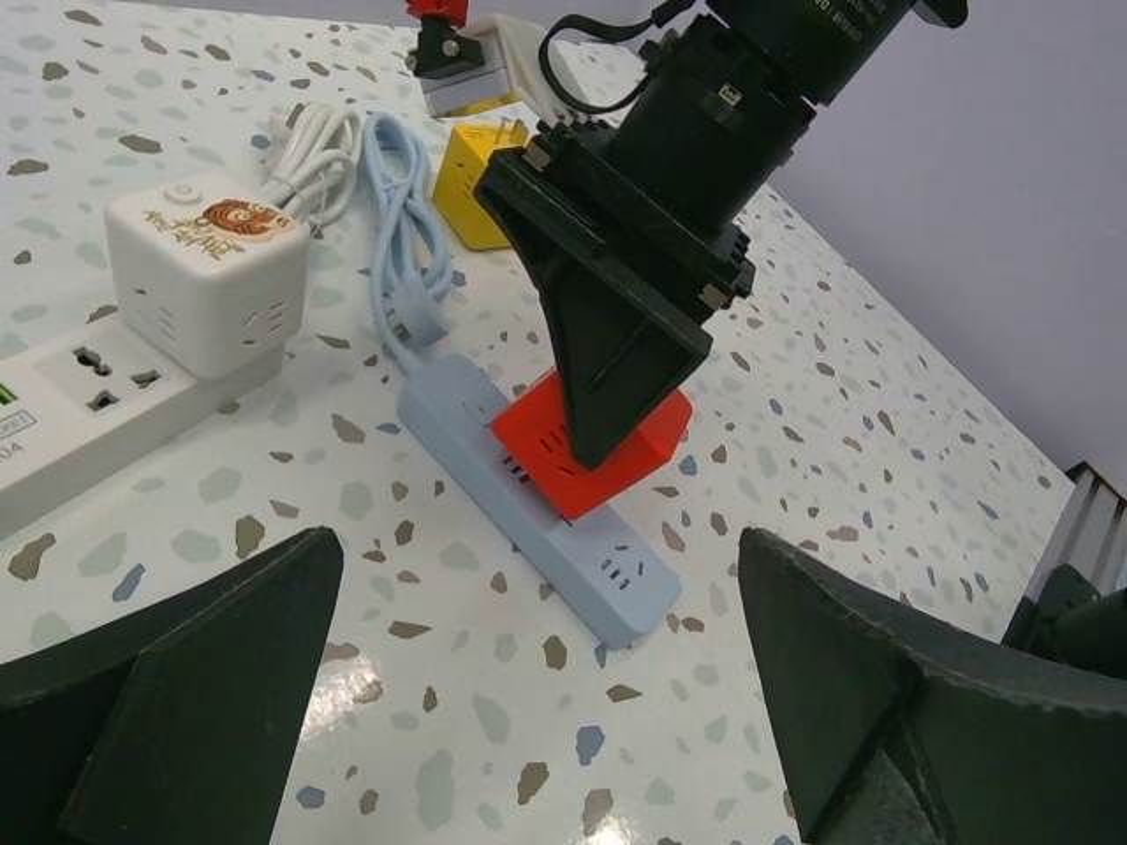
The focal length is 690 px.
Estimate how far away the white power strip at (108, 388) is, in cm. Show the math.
Actual span ≈ 5.6 cm
Edges: (75, 333), (146, 452)
Span in pixels = √((146 - 75)² + (452 - 333)²) = 139 px
Distance = focal length × actual span / span in pixels = 690 × 5.6 / 139 = 27.8 cm
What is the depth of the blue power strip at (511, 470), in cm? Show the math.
Actual span ≈ 17.2 cm
Edges: (419, 370), (655, 625)
Span in pixels = √((655 - 419)² + (625 - 370)²) = 347 px
Distance = focal length × actual span / span in pixels = 690 × 17.2 / 347 = 34.2 cm
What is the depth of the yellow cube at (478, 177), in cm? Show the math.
Actual span ≈ 8.3 cm
Edges: (466, 246), (488, 123)
Span in pixels = √((488 - 466)² + (246 - 123)²) = 125 px
Distance = focal length × actual span / span in pixels = 690 × 8.3 / 125 = 45.8 cm
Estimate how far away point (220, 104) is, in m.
0.451
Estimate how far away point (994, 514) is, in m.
0.565
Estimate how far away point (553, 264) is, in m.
0.244
